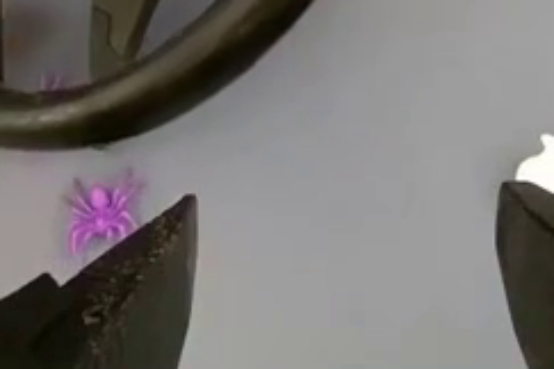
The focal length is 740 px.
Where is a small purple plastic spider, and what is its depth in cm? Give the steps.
Pixel: (106, 219)
Endpoints: (72, 214), (136, 211)
Size in pixels = sqrt((136 - 72)^2 + (214 - 211)^2) = 64 px
Real size ≈ 2.2 cm
Depth = focal length * real size / size in pixels = 740 * 2.2 / 64 = 25.4 cm
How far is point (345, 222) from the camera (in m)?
0.235
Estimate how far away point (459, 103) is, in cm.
24.8
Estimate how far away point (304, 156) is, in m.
0.246
